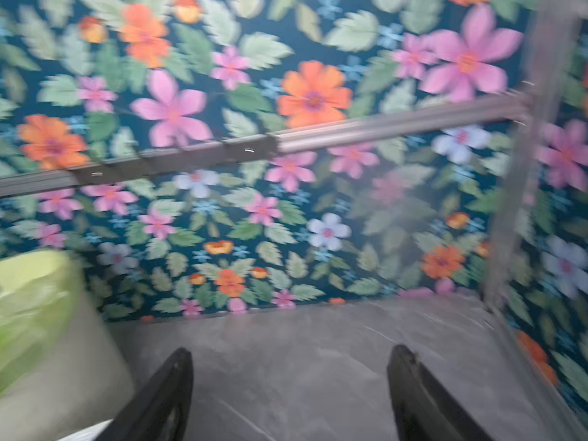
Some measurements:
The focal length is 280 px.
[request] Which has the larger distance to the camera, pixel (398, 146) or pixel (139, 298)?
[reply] Pixel (139, 298)
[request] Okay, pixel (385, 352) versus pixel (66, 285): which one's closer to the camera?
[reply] Pixel (66, 285)
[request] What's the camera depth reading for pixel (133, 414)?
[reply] Around 0.074 m
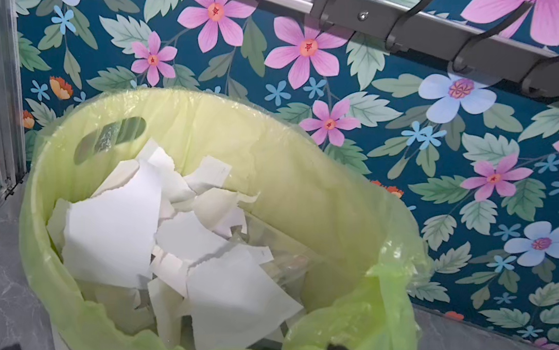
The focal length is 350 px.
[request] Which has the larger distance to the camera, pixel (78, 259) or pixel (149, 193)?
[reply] Pixel (149, 193)
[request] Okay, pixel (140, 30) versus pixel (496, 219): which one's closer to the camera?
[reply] Pixel (140, 30)
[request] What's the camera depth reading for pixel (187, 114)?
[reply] Around 0.353 m
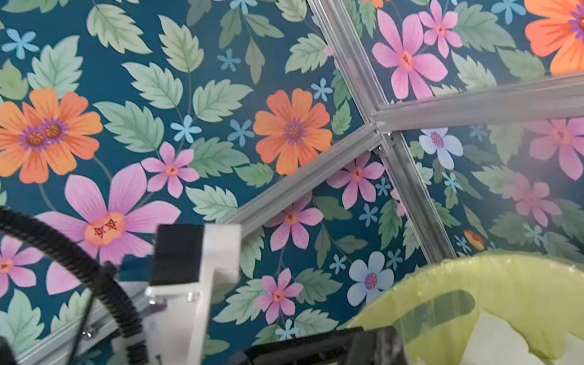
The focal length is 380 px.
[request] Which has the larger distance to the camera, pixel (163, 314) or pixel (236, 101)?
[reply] Pixel (236, 101)
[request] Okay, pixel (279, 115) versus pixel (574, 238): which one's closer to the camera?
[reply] Pixel (574, 238)
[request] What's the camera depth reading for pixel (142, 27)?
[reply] Around 0.501 m
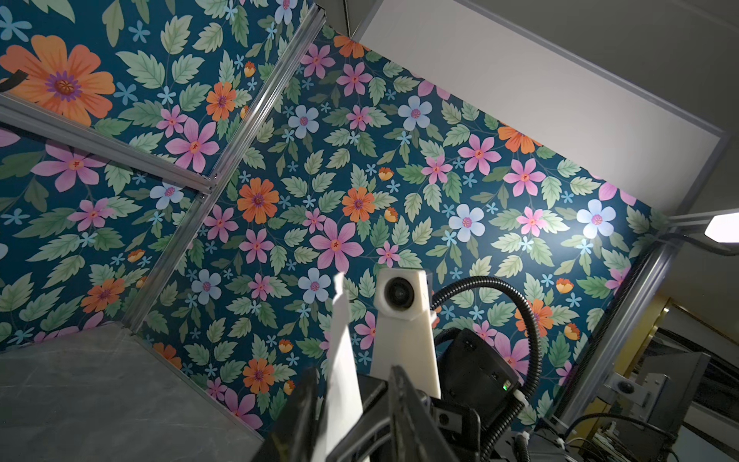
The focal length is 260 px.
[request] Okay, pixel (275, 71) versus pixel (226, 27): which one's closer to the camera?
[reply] Pixel (226, 27)
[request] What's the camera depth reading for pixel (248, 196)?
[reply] Around 0.732 m
